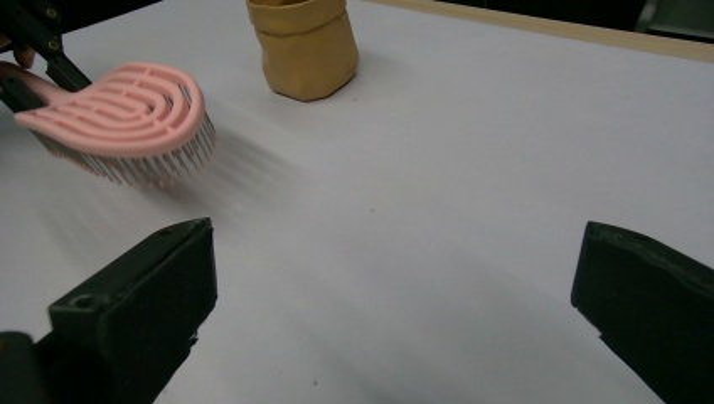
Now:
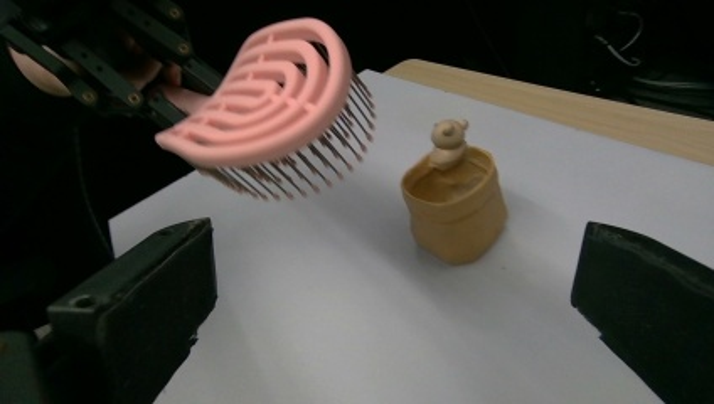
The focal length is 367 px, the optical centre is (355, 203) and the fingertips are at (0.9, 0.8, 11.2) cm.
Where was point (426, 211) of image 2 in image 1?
[272, 21]
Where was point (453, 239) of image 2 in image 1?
[303, 62]
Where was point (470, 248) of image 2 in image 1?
[322, 76]
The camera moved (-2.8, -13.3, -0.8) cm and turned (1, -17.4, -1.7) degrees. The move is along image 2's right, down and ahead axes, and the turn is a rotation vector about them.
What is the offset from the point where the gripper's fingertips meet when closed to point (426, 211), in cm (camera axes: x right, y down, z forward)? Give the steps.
Same point in image 1: (272, 21)
Lens distortion: small
Corrected for the turn = (272, 21) rotated by (-1, 17.4, 1.7) degrees = (390, 32)
Parallax in y = 32 - 211 = -179 px
Pixels from centre = 32 - 203 = -171 px
Depth = (focal length × move down - pixels from centre × move ahead) / parallax = (367 × (-13.3) - (-171) × (-0.8)) / (-179) = (-4881.1 - 136.8) / (-179) = -5017.9 / (-179) = 28.0 cm
Right of the camera = (x - centre x) × depth / focal length = (426 - 355) × 28.0 / 367 = 5.4 cm
Down from the camera = (y - centre y) × depth / focal length = (211 - 203) × 28.0 / 367 = 0.6 cm
From the fingertips = (right, down, depth) - fingertips = (5.4, 0.6, 28.0) - (0.9, 0.8, 11.2) = (4.5, -0.2, 16.8) cm
Is that point where the fingertips would close? no
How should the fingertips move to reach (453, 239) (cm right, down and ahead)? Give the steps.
Same point in image 1: (303, 62)
Lens distortion: small
Corrected for the turn = (303, 62) rotated by (-1, 17.4, 1.7) degrees = (419, 69)
Parallax in y = 69 - 239 = -170 px
Pixels from centre = 69 - 203 = -134 px
Depth = (focal length × move down - pixels from centre × move ahead) / parallax = (367 × (-13.3) - (-134) × (-0.8)) / (-170) = (-4881.1 - 107.2) / (-170) = -4988.3 / (-170) = 29.3 cm
Right of the camera = (x - centre x) × depth / focal length = (453 - 355) × 29.3 / 367 = 7.8 cm
Down from the camera = (y - centre y) × depth / focal length = (239 - 203) × 29.3 / 367 = 2.9 cm
From the fingertips = (right, down, depth) - fingertips = (7.8, 2.9, 29.3) - (0.9, 0.8, 11.2) = (6.9, 2.1, 18.1) cm
Is that point where the fingertips would close? no
